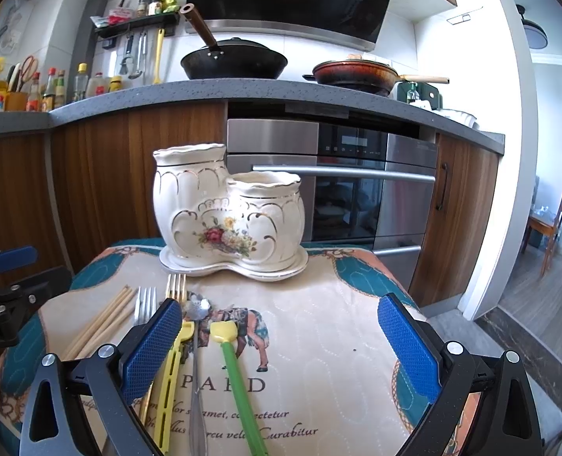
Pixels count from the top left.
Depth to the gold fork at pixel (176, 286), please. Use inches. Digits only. 10.2
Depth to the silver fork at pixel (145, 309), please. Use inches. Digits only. 8.5
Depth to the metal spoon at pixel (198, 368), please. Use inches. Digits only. 6.2
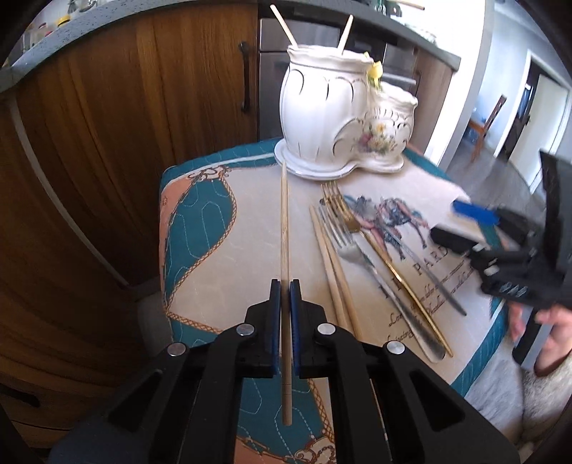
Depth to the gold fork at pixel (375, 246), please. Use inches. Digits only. 8.0
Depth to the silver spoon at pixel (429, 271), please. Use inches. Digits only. 7.4
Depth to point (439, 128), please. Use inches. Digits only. 34.3
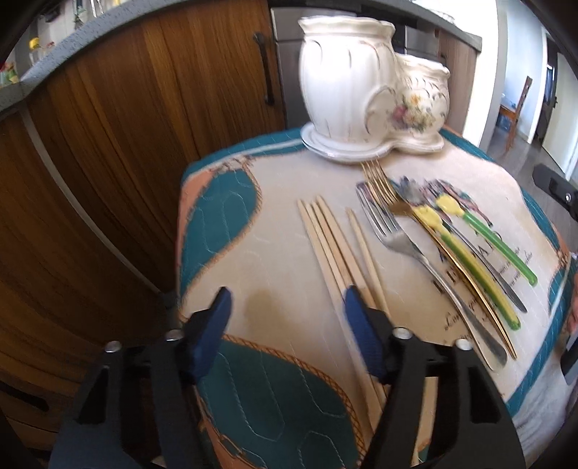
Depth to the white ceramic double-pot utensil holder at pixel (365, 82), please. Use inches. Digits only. 5.5
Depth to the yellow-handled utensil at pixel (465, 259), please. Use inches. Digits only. 5.1
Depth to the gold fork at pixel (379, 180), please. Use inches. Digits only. 7.8
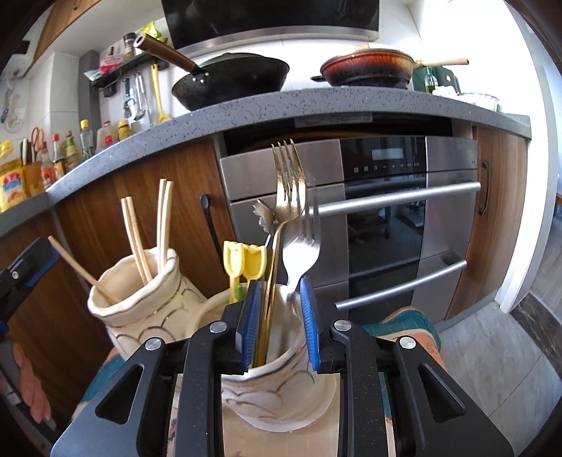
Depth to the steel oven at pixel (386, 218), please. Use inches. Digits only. 15.7
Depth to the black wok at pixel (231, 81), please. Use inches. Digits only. 17.2
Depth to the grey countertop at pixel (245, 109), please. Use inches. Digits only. 10.9
